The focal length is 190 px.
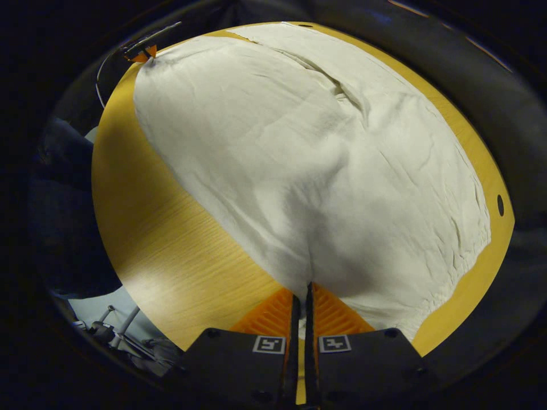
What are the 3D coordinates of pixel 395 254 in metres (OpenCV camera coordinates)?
(0.109, 0.052, 0.132)

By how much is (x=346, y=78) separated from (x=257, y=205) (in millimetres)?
226

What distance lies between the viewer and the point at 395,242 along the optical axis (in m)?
0.135

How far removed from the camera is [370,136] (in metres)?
0.156

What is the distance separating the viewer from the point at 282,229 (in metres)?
0.139

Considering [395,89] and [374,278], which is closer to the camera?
[374,278]

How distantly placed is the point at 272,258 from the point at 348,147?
132 millimetres

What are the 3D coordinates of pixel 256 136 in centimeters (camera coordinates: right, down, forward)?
(-1.7, -7.2, 16.0)

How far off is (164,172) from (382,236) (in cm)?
22.0

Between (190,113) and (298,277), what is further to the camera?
(190,113)

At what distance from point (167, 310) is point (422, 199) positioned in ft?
0.994

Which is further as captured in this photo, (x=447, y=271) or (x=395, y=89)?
(x=395, y=89)

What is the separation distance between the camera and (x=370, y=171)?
0.148m

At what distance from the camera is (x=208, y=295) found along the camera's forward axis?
141 mm

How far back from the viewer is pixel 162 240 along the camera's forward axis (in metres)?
0.151

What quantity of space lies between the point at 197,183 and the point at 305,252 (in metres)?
0.115

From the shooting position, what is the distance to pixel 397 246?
134 millimetres

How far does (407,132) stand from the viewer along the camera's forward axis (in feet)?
0.518

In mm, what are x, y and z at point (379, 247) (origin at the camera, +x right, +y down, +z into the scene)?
(91, 43, 134)

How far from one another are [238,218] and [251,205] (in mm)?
16

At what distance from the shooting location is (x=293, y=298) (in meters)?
0.115
